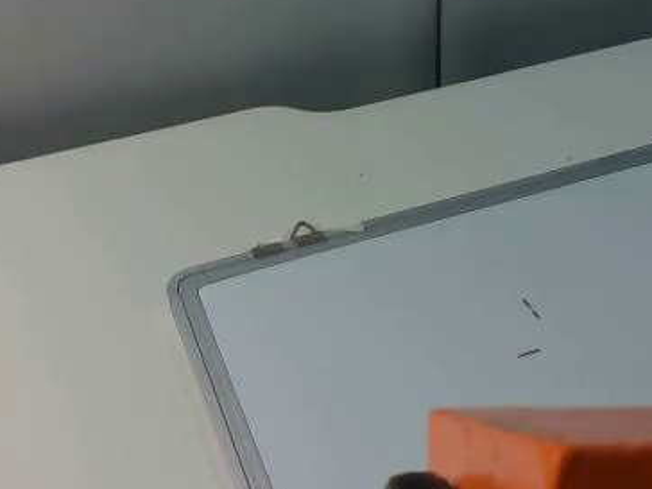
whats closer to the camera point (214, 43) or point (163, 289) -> point (163, 289)
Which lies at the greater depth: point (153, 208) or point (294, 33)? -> point (294, 33)
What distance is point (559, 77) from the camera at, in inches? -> 32.0
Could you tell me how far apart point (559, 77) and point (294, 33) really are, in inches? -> 7.9
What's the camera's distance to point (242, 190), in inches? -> 28.7
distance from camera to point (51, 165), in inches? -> 30.2
